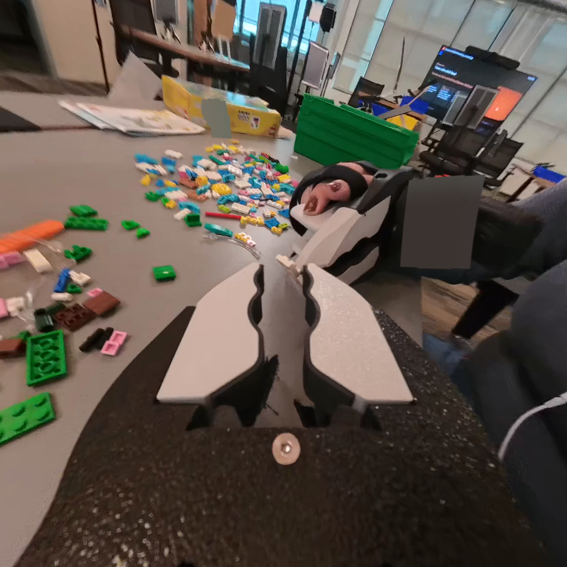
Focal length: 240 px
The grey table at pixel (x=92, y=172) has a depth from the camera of 12 inches.
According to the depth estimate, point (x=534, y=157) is 189 inches from the camera.
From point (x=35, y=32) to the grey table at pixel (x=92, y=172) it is 167 inches.
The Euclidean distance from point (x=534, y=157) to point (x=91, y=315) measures 292 inches.
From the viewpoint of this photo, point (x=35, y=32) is 102 inches away.
